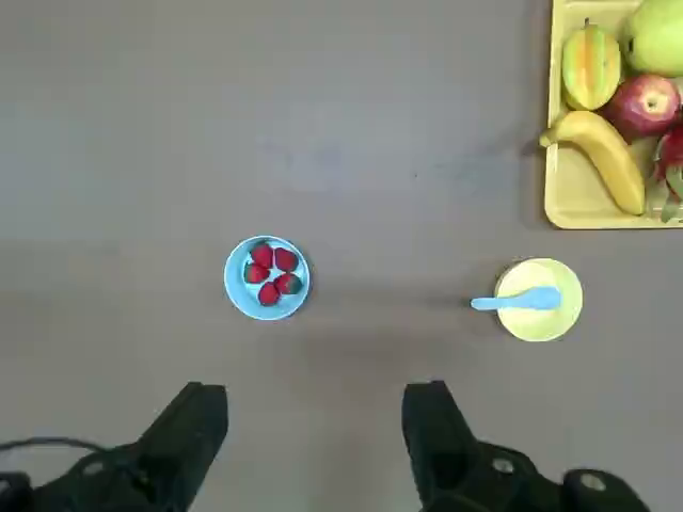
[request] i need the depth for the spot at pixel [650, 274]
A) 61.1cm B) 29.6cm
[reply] A
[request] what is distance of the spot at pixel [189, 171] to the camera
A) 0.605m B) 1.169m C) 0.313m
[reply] A
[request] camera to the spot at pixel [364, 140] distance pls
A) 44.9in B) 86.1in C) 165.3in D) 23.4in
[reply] D
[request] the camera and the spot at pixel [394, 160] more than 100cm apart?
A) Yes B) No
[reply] B
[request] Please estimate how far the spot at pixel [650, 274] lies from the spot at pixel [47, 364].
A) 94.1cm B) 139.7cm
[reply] A
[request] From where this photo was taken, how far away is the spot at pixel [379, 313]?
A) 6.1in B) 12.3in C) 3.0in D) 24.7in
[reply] D
